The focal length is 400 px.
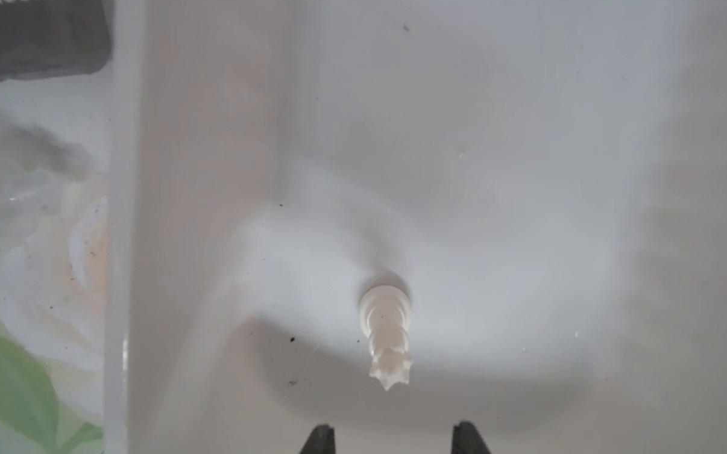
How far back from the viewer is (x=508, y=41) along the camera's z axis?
0.13 m

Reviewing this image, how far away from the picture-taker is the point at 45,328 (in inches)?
6.23

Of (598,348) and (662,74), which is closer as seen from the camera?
(662,74)

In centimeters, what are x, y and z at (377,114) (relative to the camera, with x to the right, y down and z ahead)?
(0.5, -3.6, 13.9)

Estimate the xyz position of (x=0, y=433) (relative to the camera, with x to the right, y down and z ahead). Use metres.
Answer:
(-0.135, 0.073, 0.167)

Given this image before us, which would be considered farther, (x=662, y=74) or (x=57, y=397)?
(x=57, y=397)

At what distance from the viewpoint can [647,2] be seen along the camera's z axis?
0.13 m

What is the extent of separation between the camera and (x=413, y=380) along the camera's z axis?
0.16 meters

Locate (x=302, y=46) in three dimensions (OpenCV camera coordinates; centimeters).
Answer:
(-1.9, -5.5, 13.4)

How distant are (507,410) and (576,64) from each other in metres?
0.12

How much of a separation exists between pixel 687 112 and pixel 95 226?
0.680ft

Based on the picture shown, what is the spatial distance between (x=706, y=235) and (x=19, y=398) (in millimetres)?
246

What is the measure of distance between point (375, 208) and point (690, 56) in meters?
0.12

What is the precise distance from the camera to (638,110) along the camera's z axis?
0.14 metres

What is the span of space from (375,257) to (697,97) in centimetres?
12.0

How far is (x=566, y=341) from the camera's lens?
15.4cm

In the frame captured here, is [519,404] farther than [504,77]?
Yes

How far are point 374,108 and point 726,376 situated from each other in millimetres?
130

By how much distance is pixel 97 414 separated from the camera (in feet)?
0.54

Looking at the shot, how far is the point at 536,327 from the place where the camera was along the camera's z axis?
15.3 centimetres

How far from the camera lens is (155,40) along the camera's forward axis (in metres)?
0.08
